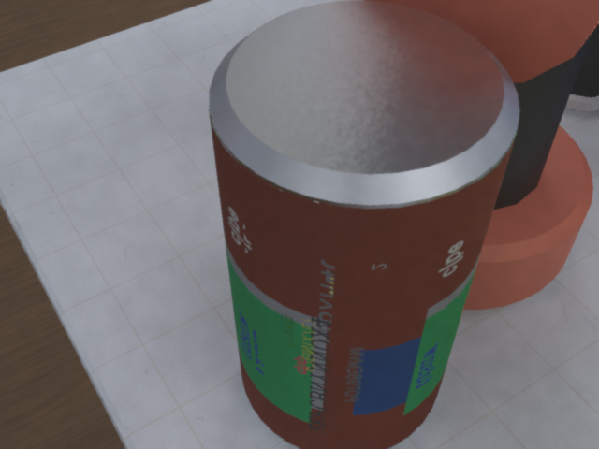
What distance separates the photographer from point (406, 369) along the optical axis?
185 millimetres

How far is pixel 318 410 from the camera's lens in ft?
0.650

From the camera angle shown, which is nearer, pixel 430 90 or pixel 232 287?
pixel 430 90

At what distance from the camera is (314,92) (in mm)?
149

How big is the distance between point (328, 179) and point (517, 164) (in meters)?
0.115

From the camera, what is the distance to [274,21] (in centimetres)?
16.5

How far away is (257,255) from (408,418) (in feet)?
0.272

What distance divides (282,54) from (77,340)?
0.470 feet

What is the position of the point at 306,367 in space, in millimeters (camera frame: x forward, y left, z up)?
(183, -2, -36)

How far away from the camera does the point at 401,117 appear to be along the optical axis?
5.66 inches

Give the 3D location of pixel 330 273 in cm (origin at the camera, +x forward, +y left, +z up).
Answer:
(15.1, -0.7, -1.0)

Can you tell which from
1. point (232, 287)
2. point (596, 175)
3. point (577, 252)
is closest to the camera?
point (232, 287)

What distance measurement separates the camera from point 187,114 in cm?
33.0

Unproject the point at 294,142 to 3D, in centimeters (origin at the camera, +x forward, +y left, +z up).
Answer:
(13.9, 0.1, 1.6)

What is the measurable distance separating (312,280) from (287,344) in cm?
3.1

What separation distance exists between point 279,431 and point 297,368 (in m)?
0.045

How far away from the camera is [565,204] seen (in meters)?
0.246

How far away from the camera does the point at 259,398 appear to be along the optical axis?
0.709 feet

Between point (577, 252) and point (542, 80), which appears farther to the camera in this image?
point (577, 252)

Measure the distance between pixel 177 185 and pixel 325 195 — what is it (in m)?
0.176

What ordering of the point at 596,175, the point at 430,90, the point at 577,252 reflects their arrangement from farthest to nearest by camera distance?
the point at 596,175 > the point at 577,252 > the point at 430,90

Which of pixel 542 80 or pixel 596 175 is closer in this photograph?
pixel 542 80

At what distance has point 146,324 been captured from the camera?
25.6 centimetres
